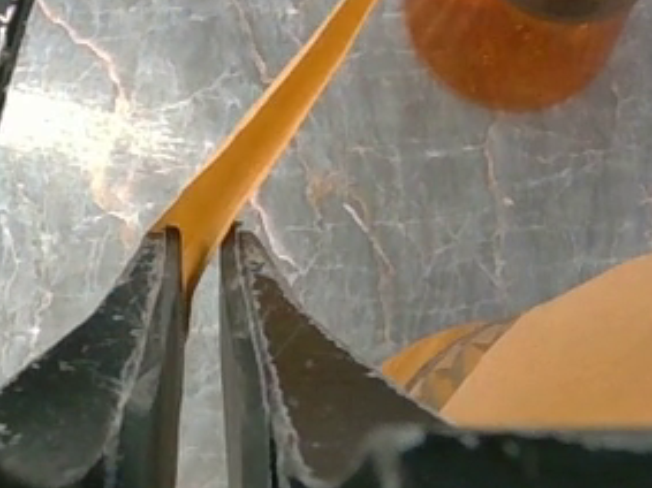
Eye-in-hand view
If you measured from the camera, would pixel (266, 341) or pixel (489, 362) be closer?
pixel (266, 341)
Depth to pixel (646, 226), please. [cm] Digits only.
42.4
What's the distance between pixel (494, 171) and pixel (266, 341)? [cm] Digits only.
32.9
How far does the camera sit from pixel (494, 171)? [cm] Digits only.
42.0
